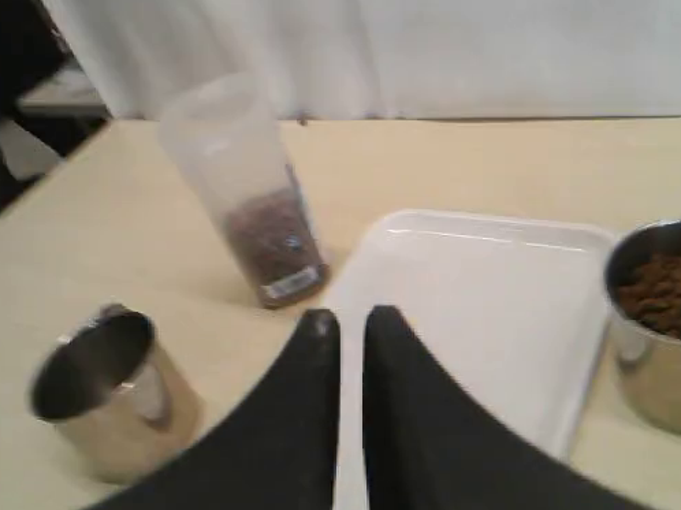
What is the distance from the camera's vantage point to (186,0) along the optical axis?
0.734 metres

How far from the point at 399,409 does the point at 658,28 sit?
21.01 inches

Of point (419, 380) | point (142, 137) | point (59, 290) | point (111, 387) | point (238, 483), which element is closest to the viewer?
point (238, 483)

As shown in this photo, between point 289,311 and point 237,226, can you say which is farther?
point 289,311

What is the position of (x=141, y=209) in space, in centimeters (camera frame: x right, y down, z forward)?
(-22.1, -5.0, 74.5)

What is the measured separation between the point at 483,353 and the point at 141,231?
0.406 meters

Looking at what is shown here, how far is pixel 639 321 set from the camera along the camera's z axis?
375 mm

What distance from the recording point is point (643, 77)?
554 millimetres

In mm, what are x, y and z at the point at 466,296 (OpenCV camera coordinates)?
(92, 30, 499)

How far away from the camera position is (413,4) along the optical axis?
1.963 feet

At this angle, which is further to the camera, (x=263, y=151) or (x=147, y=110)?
(x=147, y=110)

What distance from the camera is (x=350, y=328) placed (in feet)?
1.665

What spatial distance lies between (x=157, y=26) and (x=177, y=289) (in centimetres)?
35.8

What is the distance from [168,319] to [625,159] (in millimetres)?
408

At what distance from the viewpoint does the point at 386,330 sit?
10.7 cm

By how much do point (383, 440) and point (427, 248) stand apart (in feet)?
1.551

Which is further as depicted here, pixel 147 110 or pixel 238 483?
pixel 147 110

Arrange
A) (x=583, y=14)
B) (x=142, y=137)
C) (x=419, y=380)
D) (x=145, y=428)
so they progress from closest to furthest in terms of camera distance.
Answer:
(x=419, y=380) < (x=145, y=428) < (x=583, y=14) < (x=142, y=137)

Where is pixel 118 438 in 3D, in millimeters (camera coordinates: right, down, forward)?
(-140, 115, 435)

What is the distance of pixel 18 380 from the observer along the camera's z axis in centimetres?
58.0

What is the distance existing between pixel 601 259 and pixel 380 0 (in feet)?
1.006

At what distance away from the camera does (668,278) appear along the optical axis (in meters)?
0.388

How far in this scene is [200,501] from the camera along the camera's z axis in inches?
2.40
